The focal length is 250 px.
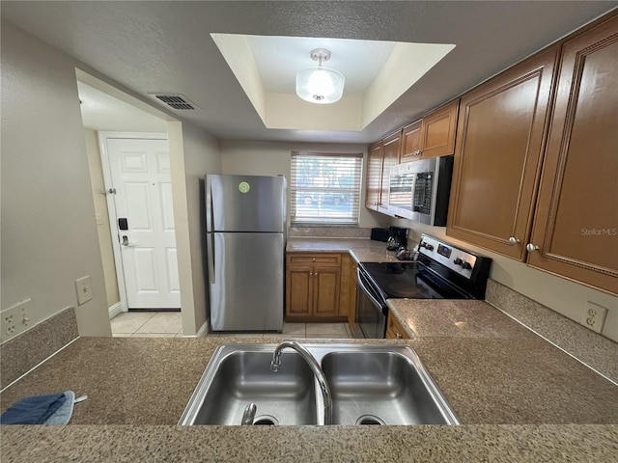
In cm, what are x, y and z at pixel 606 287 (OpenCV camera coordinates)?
(87, 17, 72)

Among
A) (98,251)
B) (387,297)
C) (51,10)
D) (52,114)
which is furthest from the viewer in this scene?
(387,297)

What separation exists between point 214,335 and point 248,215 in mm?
1365

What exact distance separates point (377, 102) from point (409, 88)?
64 centimetres

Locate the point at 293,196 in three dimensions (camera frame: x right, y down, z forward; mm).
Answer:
(-215, -476, 3316)

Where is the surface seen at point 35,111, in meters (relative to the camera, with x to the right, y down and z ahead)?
(-1.02, -0.45, 0.92)

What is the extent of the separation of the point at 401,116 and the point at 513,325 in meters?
1.54

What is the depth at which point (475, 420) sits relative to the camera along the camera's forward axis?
72 cm

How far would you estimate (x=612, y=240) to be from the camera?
28.0 inches

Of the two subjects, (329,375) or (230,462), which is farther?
(329,375)

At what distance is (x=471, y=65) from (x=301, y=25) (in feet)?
2.57

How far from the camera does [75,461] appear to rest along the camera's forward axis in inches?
17.9

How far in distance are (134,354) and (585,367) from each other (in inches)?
70.2

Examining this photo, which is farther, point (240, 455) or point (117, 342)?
point (117, 342)

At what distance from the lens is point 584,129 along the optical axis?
777mm

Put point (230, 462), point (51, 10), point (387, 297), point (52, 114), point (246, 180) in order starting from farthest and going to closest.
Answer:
point (246, 180) → point (387, 297) → point (52, 114) → point (51, 10) → point (230, 462)

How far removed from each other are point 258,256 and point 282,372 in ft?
5.12

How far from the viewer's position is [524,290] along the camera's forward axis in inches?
50.9

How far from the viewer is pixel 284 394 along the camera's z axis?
1112mm

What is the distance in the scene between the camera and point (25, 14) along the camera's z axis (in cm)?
81

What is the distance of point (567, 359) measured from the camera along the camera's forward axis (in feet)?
3.28

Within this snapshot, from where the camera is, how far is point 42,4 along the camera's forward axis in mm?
770

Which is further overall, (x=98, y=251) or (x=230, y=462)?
(x=98, y=251)
